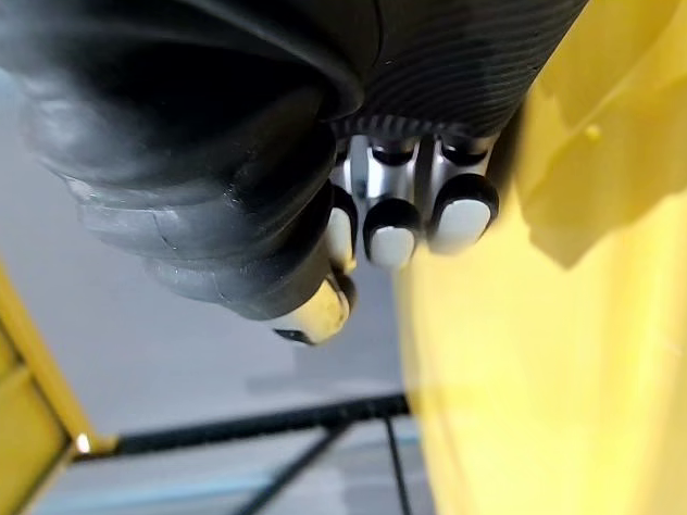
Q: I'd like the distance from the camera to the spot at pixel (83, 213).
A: About 65 mm from the camera.
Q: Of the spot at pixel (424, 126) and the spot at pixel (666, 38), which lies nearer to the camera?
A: That would be the spot at pixel (666, 38).
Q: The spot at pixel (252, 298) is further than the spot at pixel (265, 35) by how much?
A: by 25 mm
